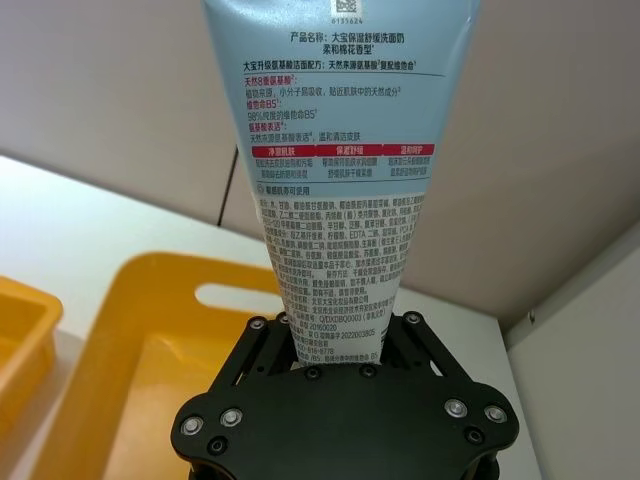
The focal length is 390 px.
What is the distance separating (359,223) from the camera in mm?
101

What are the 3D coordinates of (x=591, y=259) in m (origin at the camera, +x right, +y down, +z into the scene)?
(0.329, 0.025, 0.476)

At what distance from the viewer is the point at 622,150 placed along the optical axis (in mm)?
370

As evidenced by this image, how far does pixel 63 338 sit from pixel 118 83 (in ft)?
0.802

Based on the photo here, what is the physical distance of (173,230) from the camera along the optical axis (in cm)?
46.1

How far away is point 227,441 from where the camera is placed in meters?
0.102

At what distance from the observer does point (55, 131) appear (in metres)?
0.427

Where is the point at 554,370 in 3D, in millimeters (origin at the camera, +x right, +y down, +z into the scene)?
(290, 164, 486)

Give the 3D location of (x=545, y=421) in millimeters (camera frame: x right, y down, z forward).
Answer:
(272, 222, 474)

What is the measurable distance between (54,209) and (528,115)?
481 millimetres

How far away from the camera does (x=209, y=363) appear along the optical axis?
0.371 meters

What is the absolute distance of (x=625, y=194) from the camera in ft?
1.336

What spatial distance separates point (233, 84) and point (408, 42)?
3.8cm

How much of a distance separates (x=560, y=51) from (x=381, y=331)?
0.999 ft

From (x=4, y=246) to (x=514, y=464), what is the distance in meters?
0.579

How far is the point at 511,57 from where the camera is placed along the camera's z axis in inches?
12.27

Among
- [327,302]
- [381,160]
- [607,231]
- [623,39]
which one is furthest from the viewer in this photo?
[607,231]

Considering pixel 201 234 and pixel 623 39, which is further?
pixel 201 234

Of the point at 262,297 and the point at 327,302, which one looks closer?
the point at 327,302

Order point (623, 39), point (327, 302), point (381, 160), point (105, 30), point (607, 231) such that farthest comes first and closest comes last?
point (607, 231) → point (105, 30) → point (623, 39) → point (327, 302) → point (381, 160)

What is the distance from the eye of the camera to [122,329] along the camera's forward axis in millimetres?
304

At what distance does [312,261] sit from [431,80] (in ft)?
0.174

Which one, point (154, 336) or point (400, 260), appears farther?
point (154, 336)
